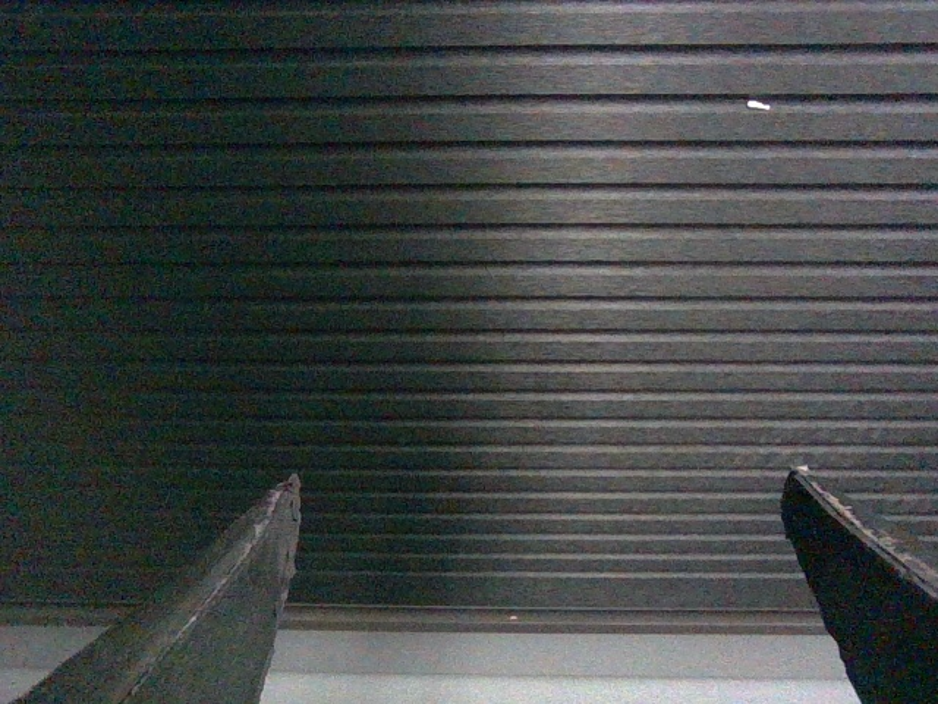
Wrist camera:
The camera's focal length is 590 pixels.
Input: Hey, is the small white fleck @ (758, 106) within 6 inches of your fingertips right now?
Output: nope
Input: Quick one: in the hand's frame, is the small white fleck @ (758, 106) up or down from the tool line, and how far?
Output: up: 1.3 inches
